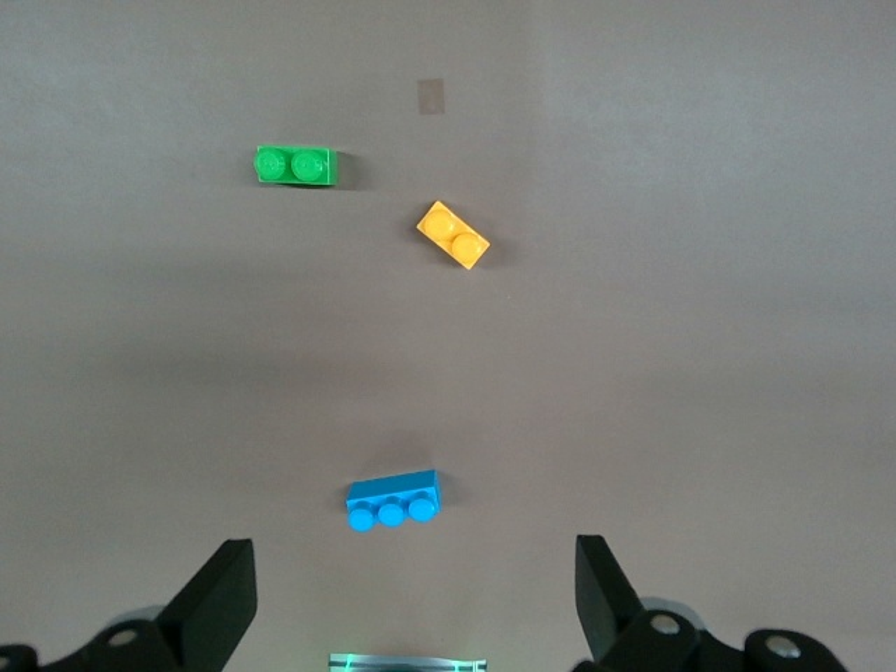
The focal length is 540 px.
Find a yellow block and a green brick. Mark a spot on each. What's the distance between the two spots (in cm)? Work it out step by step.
Yellow block: at (440, 224), depth ≈ 48.5 cm
Green brick: at (277, 164), depth ≈ 46.3 cm
Offset in the image plane ≈ 14.6 cm
Depth offset = 48.5 − 46.3 = 2.2 cm
Distance = √(offset in the image plane² + depth offset²) = √(14.6² + 2.2²) = 14.8 cm
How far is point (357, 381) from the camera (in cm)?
56.7
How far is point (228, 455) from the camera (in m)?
0.588
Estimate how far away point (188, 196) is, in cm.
51.6
